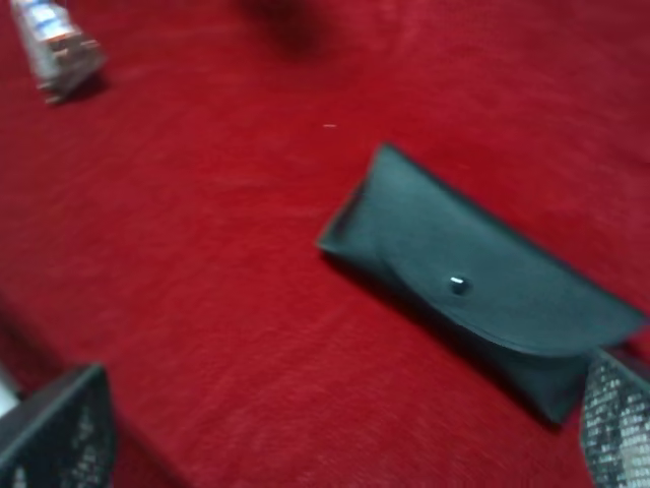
### How far am I from the candy bar at pixel 56,41, measured at the fingertips?
352 mm

